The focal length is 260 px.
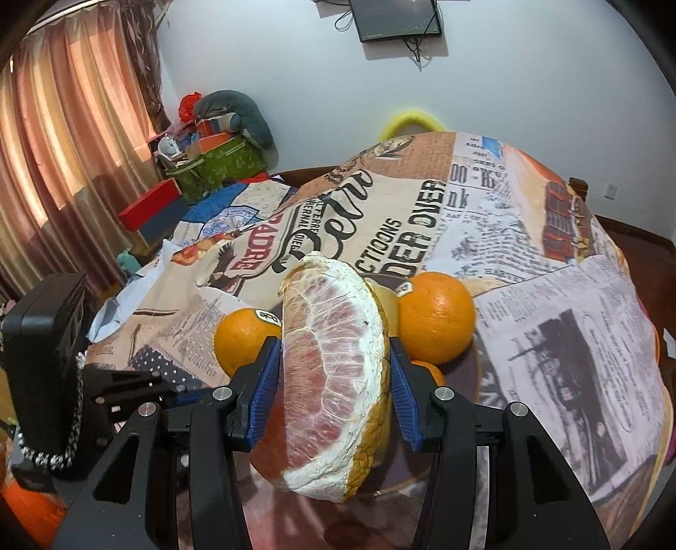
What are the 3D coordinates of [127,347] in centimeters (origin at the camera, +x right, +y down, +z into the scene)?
(-29.7, 9.8, 28.9)

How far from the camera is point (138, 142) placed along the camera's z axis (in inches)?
48.43

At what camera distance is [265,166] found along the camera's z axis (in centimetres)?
168.1

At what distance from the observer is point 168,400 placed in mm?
136

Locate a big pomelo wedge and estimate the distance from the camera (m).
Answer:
[333,380], 0.096 m

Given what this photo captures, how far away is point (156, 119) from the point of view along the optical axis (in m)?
1.364

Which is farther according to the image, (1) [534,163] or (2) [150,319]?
(1) [534,163]

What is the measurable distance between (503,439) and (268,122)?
1785mm

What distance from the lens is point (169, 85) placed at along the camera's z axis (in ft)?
4.422

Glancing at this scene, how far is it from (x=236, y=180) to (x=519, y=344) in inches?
47.21

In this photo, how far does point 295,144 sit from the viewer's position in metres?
1.479

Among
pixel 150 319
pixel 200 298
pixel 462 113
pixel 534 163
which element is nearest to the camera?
pixel 200 298

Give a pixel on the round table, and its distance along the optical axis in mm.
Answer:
[549, 275], 211 mm

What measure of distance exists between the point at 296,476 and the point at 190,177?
5.590 feet

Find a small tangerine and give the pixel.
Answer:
(438, 375)

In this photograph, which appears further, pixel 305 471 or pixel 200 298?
pixel 200 298

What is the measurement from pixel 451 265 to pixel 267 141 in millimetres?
1565

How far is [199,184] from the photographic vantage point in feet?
4.611

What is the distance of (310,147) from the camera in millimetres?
1470

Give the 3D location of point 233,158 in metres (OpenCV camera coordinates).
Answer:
(-0.590, -0.745, 1.393)
